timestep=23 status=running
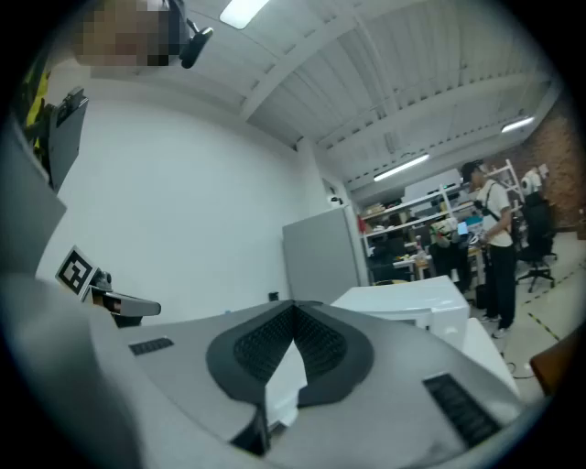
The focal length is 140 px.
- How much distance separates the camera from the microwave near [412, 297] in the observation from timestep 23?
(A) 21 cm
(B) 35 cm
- (B) 35 cm
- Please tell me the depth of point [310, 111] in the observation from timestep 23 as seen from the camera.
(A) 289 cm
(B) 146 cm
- (B) 146 cm
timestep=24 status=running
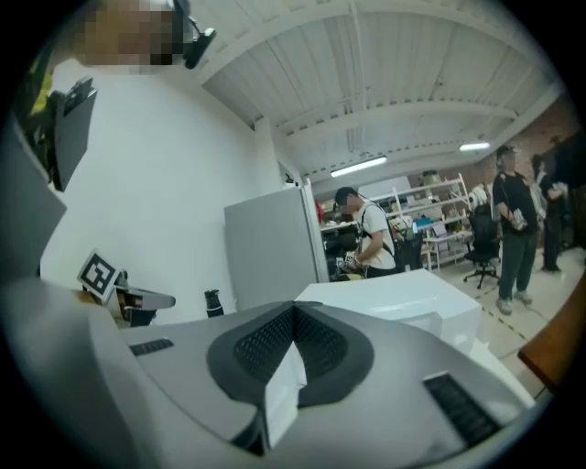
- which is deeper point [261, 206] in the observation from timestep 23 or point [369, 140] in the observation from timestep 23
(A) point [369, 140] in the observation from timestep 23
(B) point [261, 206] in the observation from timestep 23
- (A) point [369, 140] in the observation from timestep 23
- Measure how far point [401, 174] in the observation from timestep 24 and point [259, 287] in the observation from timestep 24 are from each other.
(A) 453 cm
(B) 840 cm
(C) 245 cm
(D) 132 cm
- (A) 453 cm
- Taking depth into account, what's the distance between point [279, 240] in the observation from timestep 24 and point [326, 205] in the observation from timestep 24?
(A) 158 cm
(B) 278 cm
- (B) 278 cm
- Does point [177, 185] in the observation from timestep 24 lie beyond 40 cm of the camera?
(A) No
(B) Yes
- (B) Yes
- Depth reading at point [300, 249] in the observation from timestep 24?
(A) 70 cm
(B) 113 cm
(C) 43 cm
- (A) 70 cm
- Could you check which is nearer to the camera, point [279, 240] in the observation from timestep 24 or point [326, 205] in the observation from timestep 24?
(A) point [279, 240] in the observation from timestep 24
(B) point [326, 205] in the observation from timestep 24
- (A) point [279, 240] in the observation from timestep 24
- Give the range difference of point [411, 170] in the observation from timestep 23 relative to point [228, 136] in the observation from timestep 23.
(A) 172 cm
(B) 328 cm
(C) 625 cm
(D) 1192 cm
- (A) 172 cm
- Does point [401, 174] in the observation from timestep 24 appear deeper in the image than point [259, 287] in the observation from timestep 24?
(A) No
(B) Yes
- (B) Yes
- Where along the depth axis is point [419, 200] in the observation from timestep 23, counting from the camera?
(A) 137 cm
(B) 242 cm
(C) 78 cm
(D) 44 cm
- (B) 242 cm
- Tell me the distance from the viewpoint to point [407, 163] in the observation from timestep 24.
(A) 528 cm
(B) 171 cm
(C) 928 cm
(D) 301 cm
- (D) 301 cm
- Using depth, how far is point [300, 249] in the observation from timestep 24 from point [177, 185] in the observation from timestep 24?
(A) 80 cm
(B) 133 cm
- (A) 80 cm
